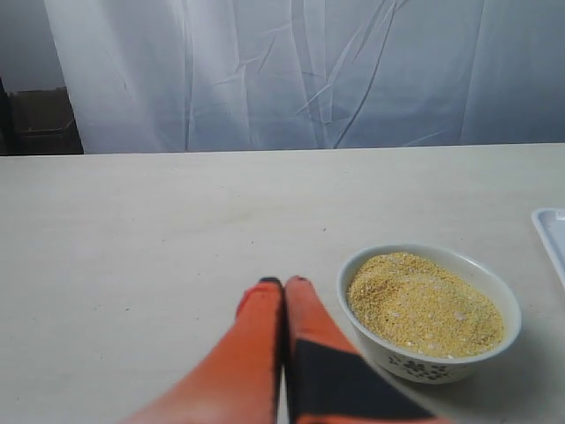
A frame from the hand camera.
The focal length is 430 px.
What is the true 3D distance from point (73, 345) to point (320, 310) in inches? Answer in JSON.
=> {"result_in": 13}
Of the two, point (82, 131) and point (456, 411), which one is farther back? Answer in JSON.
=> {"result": "point (82, 131)"}
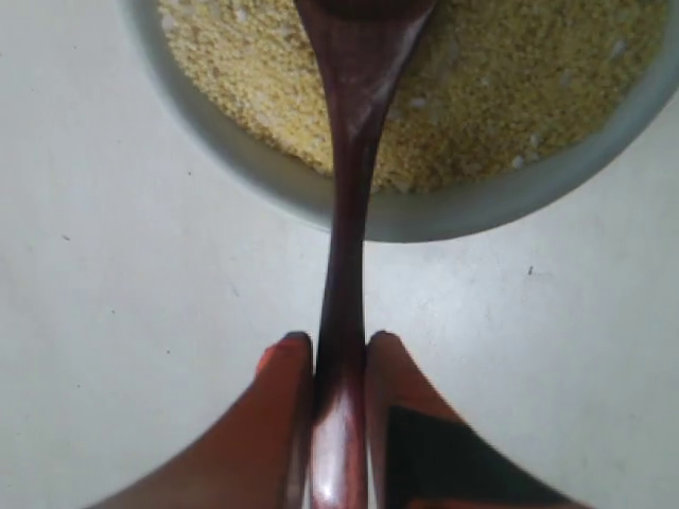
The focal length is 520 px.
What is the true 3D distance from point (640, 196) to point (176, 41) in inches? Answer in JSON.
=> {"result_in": 5}
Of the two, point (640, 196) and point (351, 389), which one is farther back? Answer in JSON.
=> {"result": "point (640, 196)"}
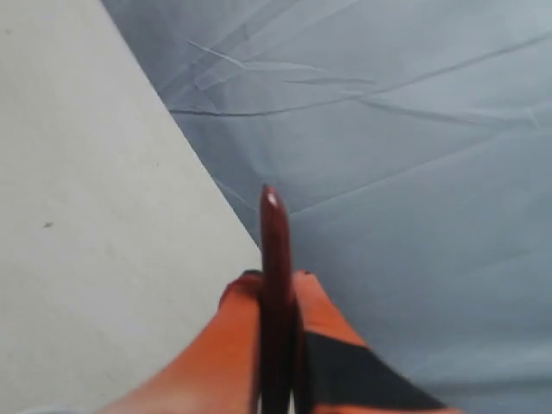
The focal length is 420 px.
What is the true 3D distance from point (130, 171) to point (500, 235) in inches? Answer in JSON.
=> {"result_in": 23}
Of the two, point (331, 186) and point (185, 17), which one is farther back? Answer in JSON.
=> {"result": "point (331, 186)"}
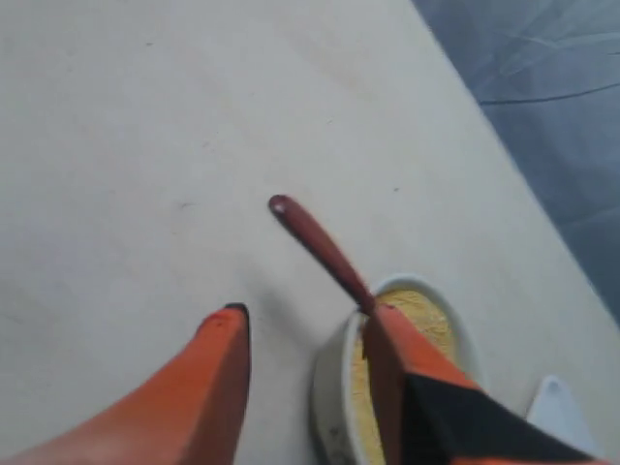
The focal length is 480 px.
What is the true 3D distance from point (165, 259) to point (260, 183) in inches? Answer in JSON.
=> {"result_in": 3}
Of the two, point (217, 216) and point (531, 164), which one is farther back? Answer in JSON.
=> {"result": "point (531, 164)"}
